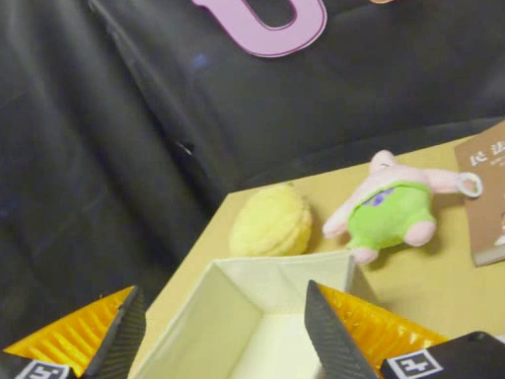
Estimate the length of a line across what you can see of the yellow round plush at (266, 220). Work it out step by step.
Physical size ≈ 14.2 cm
Opposite edges: (234, 220), (313, 220)
Apparent size = 313 - 234 = 79 px
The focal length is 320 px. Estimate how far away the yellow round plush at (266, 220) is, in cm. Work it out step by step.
Depth = focal length × physical size / apparent size = 320 × 14.2 / 79 = 57.5 cm
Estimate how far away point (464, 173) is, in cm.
39.1
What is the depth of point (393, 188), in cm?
40.5
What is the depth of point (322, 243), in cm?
53.9
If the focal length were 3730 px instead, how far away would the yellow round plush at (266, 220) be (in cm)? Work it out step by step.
Depth = focal length × physical size / apparent size = 3730 × 14.2 / 79 = 670.5 cm
